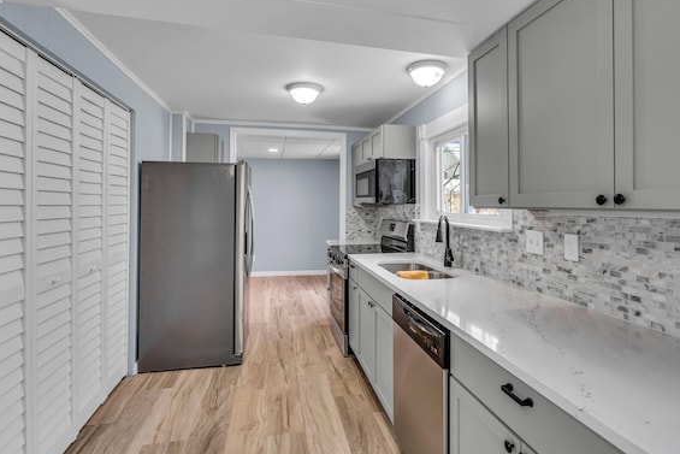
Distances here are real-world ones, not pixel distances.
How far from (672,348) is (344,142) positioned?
3810mm

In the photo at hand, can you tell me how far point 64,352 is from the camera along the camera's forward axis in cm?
201

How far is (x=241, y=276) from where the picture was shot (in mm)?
3083

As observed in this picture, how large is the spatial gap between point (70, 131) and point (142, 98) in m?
1.12

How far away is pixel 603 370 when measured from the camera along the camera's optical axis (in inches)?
37.4

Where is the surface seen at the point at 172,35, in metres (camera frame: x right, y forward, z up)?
(-0.95, 2.15, 1.09)

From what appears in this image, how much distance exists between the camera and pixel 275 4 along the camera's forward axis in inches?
55.7

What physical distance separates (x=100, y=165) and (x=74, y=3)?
3.80 feet

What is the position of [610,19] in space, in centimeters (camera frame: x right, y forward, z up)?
(77, 101, 59)

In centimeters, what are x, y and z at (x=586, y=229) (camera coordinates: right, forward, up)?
(103, 151, -1)

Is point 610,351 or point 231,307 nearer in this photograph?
point 610,351

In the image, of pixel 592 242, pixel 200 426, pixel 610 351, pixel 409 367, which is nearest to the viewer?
pixel 610 351

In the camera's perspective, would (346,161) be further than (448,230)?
Yes

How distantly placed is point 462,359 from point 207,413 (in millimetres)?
1811

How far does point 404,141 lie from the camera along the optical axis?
3.31 m

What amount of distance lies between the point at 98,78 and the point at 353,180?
8.80 ft

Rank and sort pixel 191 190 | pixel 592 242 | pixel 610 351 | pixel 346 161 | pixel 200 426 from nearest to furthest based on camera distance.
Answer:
1. pixel 610 351
2. pixel 592 242
3. pixel 200 426
4. pixel 191 190
5. pixel 346 161

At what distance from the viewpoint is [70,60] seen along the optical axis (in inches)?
76.5

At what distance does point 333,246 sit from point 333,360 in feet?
4.15

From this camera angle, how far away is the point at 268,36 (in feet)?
7.05

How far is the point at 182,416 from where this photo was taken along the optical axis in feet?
7.81

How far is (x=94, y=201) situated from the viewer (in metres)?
2.31
